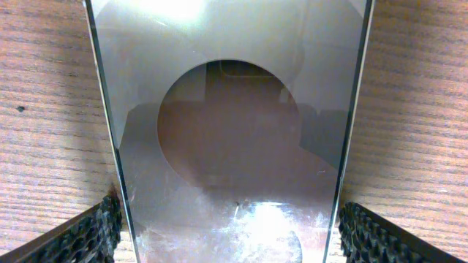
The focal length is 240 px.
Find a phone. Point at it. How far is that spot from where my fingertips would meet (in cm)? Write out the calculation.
Where the fingertips would meet: pixel (233, 215), depth ≈ 9.5 cm
Phone: pixel (229, 73), depth ≈ 7.7 cm
Ahead = object depth - fingertip depth = 7.7 - 9.5 = -1.8 cm
Right of the fingertips ≈ -0.1 cm
Down from the fingertips ≈ -5.3 cm
Total distance = √(ahead² + right² + down²) = √((-1.8)² + (-0.1)² + (-5.3)²) = 5.6 cm
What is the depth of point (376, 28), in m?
0.074
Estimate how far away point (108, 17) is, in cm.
7.1
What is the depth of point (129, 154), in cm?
8.7
